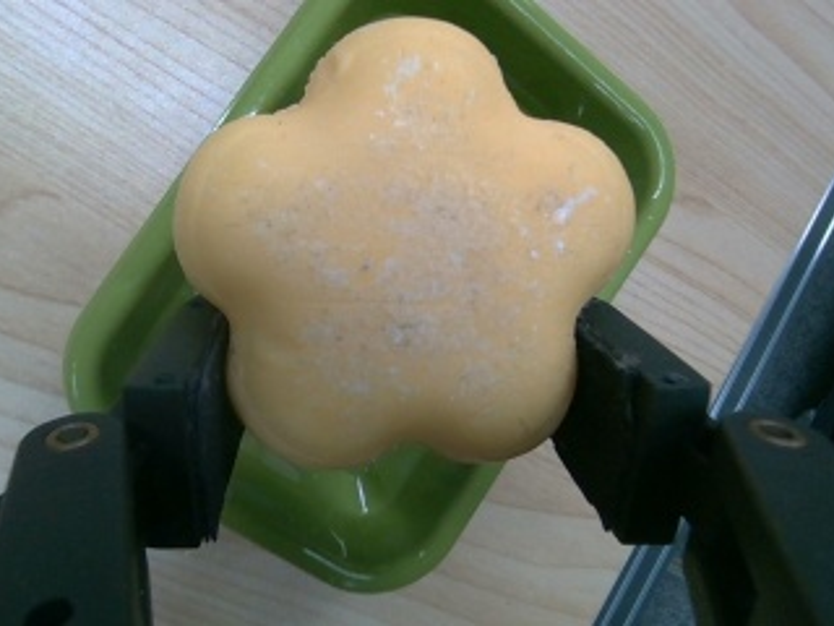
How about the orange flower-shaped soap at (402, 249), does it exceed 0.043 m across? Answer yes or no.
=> yes
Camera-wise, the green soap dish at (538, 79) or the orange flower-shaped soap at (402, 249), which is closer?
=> the orange flower-shaped soap
